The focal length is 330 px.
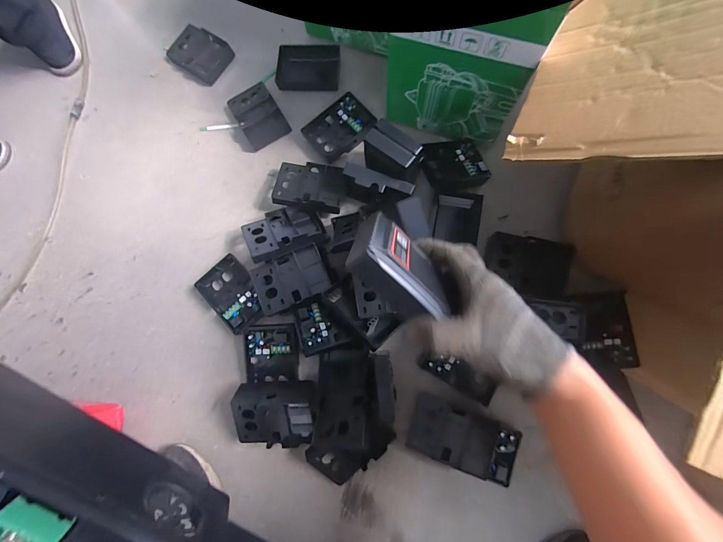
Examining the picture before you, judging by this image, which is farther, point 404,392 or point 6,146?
point 6,146

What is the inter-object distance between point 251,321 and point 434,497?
0.415 m

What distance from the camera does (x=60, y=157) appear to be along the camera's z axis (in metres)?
0.656

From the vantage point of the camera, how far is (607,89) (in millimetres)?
352

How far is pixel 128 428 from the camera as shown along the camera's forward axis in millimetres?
571

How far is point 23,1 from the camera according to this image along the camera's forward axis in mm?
568

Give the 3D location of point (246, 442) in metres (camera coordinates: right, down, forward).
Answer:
(-0.183, 0.274, 0.527)

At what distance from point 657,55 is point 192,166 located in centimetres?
69.8

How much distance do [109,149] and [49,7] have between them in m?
0.329

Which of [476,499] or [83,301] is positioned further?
[83,301]

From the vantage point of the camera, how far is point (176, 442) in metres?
0.563

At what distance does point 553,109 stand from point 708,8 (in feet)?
0.492

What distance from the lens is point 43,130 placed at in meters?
0.653

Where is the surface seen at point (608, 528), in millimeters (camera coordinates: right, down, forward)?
(183, 191, 245)

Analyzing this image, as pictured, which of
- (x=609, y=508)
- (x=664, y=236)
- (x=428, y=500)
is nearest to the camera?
(x=609, y=508)

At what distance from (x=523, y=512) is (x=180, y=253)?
0.736m

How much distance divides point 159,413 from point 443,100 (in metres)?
0.713

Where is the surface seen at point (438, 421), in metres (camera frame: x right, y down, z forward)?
(0.122, 0.239, 0.524)

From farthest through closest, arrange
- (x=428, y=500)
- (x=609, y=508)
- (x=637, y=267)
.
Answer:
(x=428, y=500) → (x=637, y=267) → (x=609, y=508)

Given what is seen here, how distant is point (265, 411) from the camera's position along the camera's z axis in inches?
19.88

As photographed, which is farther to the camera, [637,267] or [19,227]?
[19,227]

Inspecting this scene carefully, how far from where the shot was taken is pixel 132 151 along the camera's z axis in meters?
0.653

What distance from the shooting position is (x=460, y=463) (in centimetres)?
48.2
